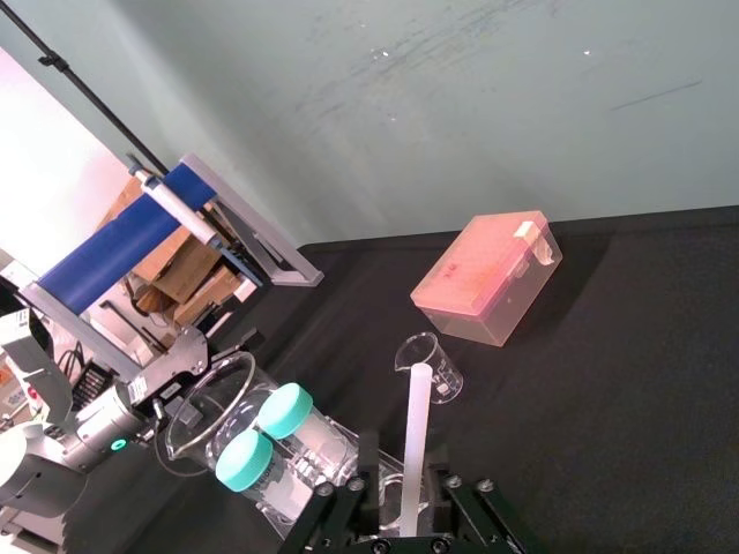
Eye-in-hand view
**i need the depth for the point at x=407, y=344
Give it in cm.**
38.4 cm

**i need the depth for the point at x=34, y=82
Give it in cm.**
228.3 cm

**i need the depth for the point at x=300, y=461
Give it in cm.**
28.7 cm

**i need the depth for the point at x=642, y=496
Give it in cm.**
23.8 cm

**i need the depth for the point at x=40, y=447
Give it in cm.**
44.5 cm

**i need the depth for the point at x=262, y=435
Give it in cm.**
29.1 cm

